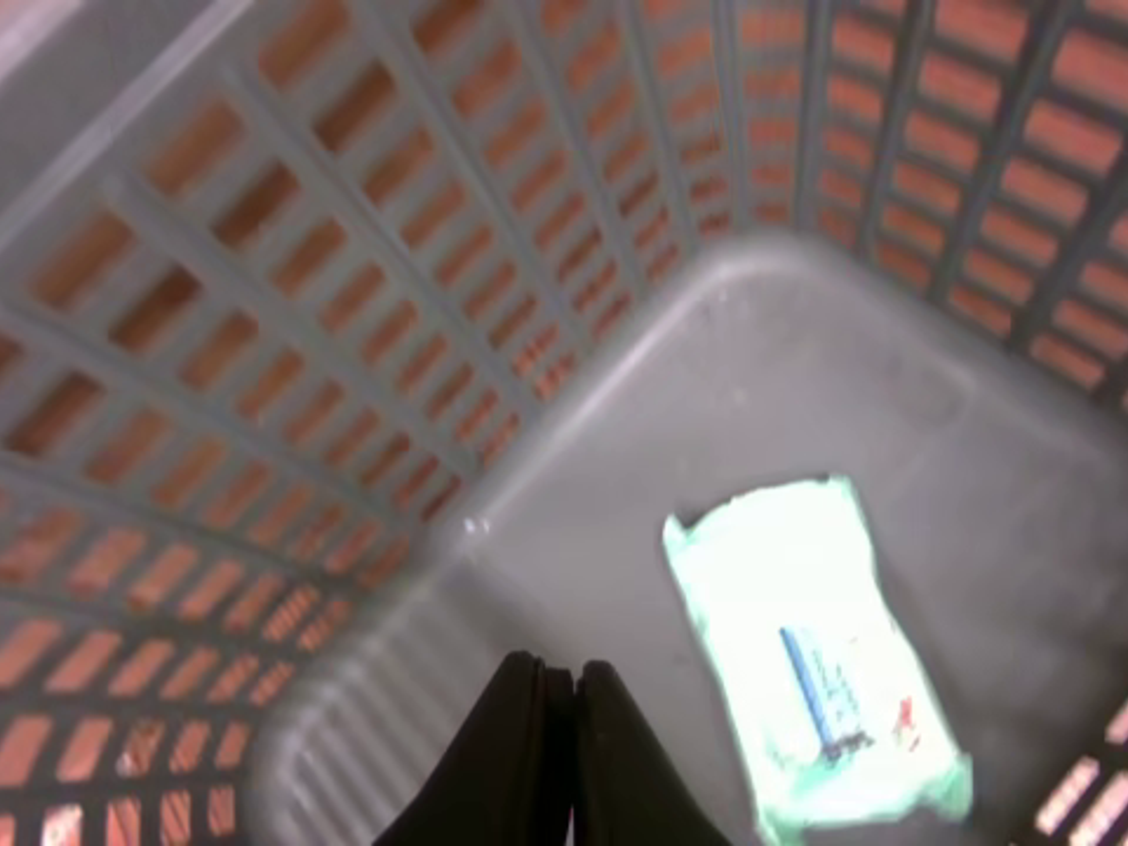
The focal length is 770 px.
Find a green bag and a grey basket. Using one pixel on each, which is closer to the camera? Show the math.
Green bag: at (854, 755), depth: about 27.3 cm
Grey basket: at (259, 445), depth: about 24.0 cm
Comparison: 24.0 < 27.3
Closer: grey basket
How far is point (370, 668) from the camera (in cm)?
33.7
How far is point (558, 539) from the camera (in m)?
0.34
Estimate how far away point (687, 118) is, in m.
0.28
